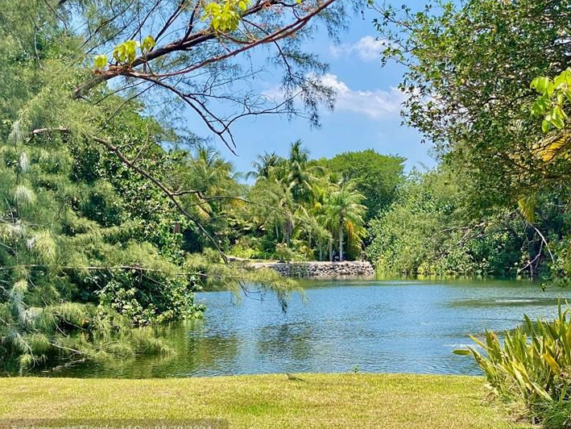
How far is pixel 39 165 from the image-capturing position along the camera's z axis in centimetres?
906

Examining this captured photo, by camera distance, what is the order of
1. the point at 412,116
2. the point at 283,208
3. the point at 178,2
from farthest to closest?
the point at 283,208 > the point at 178,2 > the point at 412,116

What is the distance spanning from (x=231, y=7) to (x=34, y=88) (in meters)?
6.59

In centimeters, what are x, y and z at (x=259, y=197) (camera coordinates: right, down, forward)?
(-44, -29, 1034)

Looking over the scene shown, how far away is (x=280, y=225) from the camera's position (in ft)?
36.4

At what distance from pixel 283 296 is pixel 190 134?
3.00 m

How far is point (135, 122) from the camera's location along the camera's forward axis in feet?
39.5

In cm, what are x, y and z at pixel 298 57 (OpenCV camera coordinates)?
(17, -203, 787)

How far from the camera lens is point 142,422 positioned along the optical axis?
4.89m

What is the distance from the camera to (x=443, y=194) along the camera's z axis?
32.9 meters

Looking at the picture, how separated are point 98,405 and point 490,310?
16.0m

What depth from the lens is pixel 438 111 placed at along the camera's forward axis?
6.50 metres

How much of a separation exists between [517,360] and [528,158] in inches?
80.2

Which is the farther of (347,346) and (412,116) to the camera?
(347,346)

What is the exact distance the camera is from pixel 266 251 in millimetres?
35591

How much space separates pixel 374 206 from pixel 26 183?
4941 centimetres

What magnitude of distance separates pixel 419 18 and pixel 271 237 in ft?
84.8

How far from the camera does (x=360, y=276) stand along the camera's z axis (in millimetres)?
43949

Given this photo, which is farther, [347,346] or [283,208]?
[347,346]

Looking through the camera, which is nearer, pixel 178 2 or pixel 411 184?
pixel 178 2

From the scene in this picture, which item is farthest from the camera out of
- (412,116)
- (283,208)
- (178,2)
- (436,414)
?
(283,208)

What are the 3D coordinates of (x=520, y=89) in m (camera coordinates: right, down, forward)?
(2.20, -1.16, 5.68)

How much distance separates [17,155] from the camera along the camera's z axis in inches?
329
